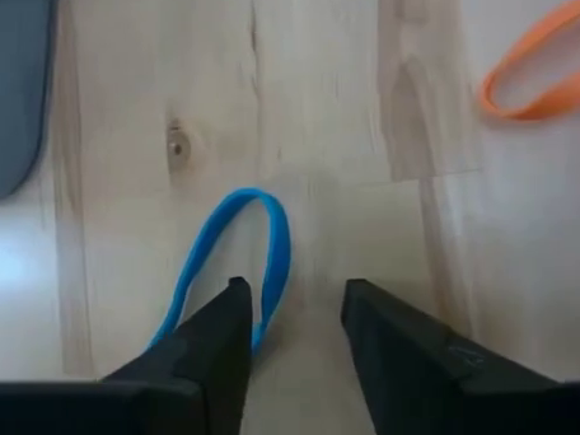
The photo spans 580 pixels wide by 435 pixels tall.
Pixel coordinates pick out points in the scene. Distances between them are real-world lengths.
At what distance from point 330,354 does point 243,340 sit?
0.033 metres

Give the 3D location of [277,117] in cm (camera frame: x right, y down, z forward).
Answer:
(-0.4, -2.8, 11.7)

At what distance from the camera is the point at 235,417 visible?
8.0cm

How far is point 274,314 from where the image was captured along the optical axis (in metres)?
0.113

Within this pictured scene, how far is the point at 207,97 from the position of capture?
0.122 m

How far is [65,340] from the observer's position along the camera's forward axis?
12.7 cm

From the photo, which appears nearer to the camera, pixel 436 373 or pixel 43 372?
pixel 436 373

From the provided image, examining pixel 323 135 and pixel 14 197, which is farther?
pixel 14 197

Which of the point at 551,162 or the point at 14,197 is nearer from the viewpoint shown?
the point at 551,162

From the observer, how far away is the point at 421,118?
0.109 meters

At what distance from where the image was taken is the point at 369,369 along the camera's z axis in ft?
0.293

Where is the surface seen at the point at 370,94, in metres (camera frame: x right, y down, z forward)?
(0.021, -0.033, 0.112)

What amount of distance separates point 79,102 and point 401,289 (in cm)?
11.6

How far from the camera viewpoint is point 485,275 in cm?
10.2

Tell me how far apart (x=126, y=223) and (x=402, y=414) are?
0.307 feet

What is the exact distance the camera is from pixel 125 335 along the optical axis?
0.122 m

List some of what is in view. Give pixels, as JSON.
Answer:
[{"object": "blue rubber band", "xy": [233, 266]}]

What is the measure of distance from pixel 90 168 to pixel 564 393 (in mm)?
131
